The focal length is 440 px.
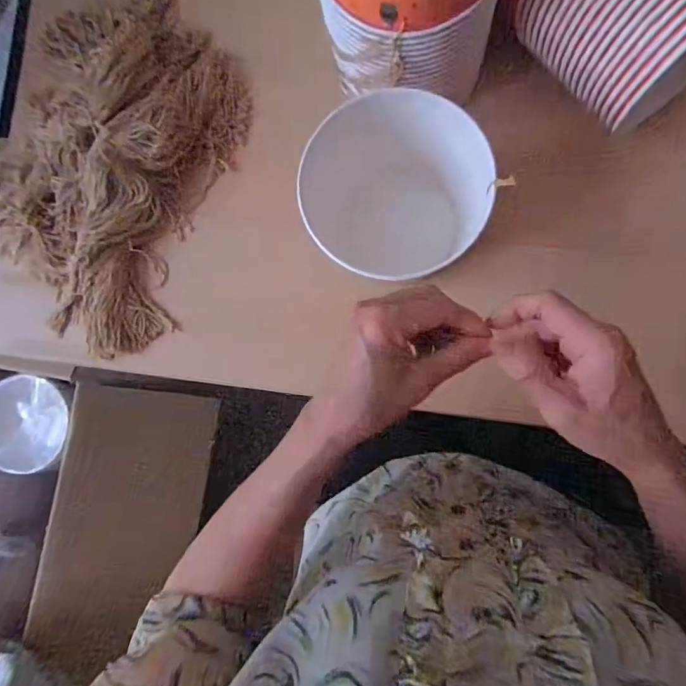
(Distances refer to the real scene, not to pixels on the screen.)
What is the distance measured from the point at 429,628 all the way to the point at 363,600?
0.143ft

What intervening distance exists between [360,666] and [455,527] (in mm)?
148

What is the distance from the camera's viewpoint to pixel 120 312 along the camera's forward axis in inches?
20.39

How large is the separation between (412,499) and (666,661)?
8.16 inches

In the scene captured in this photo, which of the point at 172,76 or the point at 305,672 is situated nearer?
the point at 305,672

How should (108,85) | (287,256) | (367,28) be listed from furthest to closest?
1. (287,256)
2. (108,85)
3. (367,28)

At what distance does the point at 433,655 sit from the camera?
24.9 cm

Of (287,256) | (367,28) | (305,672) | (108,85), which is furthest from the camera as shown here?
(287,256)

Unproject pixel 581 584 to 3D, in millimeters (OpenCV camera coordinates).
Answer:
(151, 152, 283)

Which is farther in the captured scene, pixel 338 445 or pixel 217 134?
pixel 217 134

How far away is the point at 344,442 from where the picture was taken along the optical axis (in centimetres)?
30.4

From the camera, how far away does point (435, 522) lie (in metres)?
0.38

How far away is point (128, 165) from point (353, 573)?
1.505 ft

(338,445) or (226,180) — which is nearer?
(338,445)

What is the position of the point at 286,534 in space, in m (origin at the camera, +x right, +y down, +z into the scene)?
(-0.038, 0.130, 0.312)

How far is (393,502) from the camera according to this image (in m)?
0.42

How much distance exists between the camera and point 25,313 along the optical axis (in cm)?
55.3

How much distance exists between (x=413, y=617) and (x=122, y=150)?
1.663ft

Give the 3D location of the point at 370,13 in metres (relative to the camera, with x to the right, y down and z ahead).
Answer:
(0.022, -0.258, 0.335)

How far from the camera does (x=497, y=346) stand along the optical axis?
0.30 m

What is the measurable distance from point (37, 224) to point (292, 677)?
0.53 m

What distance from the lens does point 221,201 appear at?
1.801ft

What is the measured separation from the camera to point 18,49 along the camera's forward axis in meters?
0.56
